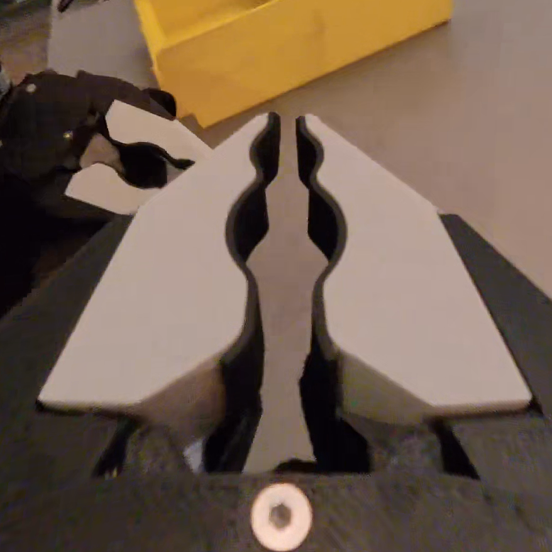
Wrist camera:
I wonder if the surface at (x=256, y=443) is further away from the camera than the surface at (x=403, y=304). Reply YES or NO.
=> YES.
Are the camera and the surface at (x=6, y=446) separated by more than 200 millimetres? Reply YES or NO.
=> NO.
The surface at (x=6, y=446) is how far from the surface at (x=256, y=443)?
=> About 266 millimetres.
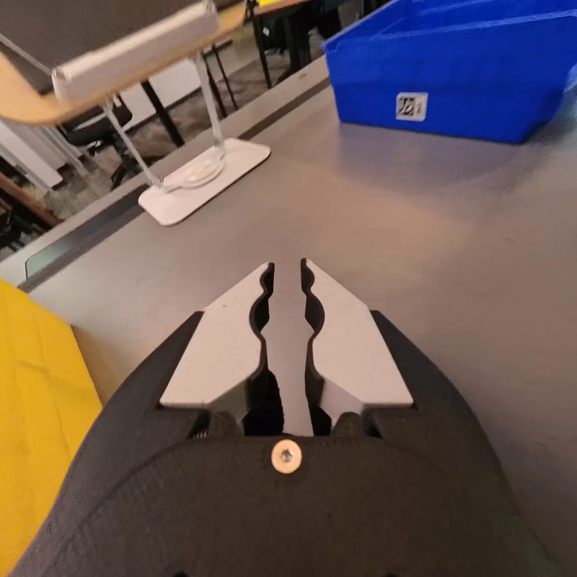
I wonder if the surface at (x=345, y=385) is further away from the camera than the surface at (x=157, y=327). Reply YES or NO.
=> NO.
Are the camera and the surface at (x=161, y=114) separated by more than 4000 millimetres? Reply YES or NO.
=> NO.
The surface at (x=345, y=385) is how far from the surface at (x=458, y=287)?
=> About 177 millimetres.
